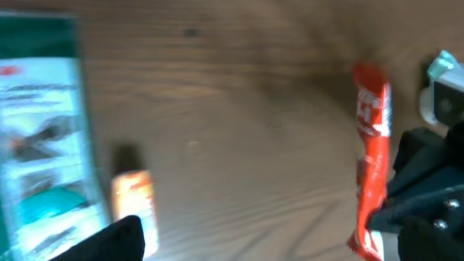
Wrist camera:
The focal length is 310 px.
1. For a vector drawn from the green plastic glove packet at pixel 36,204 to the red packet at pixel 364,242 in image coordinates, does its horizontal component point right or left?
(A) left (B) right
(B)
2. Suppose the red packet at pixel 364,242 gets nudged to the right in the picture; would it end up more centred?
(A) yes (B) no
(B)
